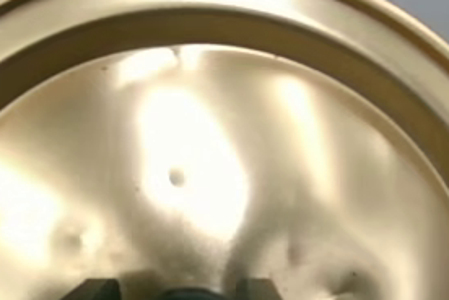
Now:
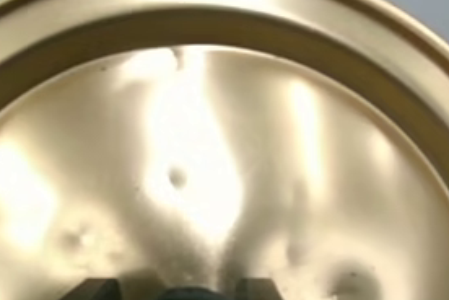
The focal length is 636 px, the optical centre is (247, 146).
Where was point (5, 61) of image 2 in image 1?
moved
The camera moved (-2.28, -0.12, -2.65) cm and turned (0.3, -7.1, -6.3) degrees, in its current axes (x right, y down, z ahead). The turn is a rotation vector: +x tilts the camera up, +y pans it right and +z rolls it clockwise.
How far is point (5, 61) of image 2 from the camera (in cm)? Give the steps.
Same point in image 1: it moved, so can't triangulate
Depth by eye ≈ 14.6 cm
